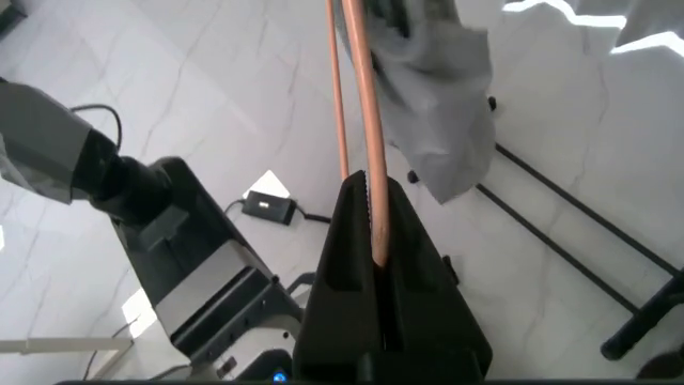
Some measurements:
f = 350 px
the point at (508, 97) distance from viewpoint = 1198 mm
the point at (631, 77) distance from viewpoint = 1074 mm
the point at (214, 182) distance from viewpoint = 1524 mm
